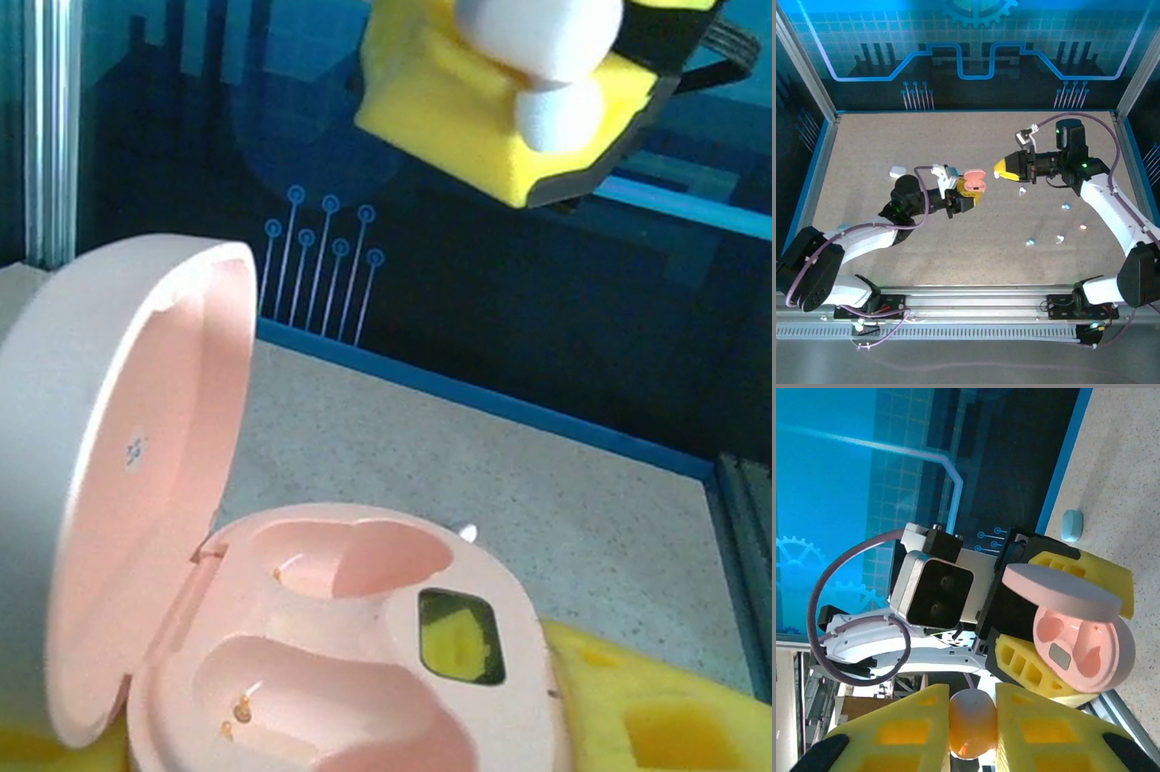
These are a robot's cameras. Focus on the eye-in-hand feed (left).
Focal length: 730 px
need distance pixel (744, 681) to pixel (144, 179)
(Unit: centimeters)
roughly 68.0 centimetres
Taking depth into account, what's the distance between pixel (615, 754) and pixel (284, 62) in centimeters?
The distance is about 69.4 centimetres.
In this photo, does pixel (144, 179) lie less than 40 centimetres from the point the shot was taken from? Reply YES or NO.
NO.
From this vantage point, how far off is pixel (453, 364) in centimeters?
Close to 73.2 centimetres.
